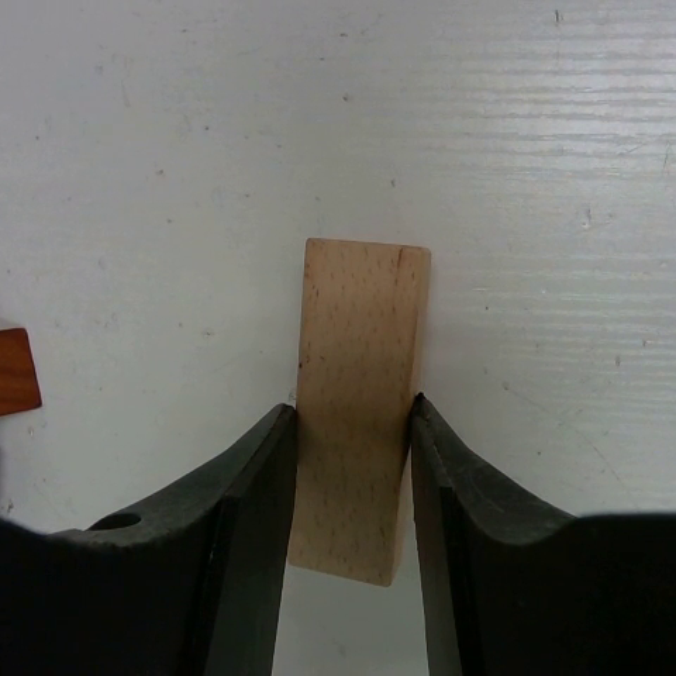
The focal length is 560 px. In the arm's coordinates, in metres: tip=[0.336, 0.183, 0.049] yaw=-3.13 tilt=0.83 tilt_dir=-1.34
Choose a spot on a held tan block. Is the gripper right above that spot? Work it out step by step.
Held tan block: at (361, 324)
Going straight down, the gripper lands at: (354, 413)
Offset right in the image ≈ 0.004 m
Offset up in the image ≈ 0.024 m
Image right, in the arm's axes = (cos(yaw), sin(yaw)) = (cos(-3.13), sin(-3.13)) = (-1.000, -0.012)
Image up, in the arm's axes = (-sin(yaw), cos(yaw)) = (0.012, -1.000)
Move = offset right * image right + offset up * image up = 0.004 * (-1.000, -0.012) + 0.024 * (0.012, -1.000) = (-0.004, -0.024) m
Target = tip + move = (0.336, 0.183) + (-0.004, -0.024) = (0.332, 0.159) m
Length of the move = sqrt((-0.004)^2 + (-0.024)^2) = 0.024 m
Lined up (within 0.02 m)? 0.024 >= 0.02, so no
